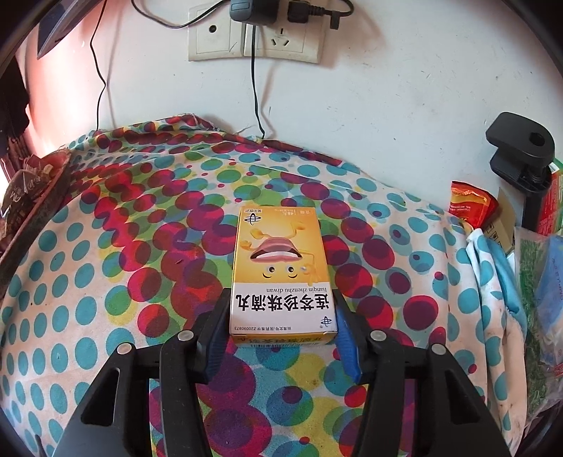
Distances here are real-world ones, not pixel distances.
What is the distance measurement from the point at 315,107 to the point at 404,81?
0.103 meters

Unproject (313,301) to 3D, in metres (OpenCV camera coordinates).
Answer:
(0.016, 0.030, 0.101)

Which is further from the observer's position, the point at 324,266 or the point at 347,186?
the point at 347,186

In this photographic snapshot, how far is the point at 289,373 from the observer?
102 mm

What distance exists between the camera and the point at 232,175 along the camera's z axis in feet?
0.693

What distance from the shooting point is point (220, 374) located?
0.098m

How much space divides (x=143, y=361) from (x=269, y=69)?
266 mm

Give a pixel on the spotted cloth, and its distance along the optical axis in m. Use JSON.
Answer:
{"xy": [105, 266], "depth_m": 0.130}

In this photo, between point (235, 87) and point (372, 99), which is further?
point (235, 87)

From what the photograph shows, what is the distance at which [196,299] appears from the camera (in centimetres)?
12.6

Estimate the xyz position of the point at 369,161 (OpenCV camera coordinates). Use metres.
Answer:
(0.102, -0.090, 0.225)

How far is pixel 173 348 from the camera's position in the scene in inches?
2.54

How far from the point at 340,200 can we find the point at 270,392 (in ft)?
0.556

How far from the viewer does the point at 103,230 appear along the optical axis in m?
0.153

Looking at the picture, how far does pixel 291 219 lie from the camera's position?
0.443 ft

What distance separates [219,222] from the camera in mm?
169

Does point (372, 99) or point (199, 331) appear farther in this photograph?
point (372, 99)

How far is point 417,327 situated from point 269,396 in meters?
0.105
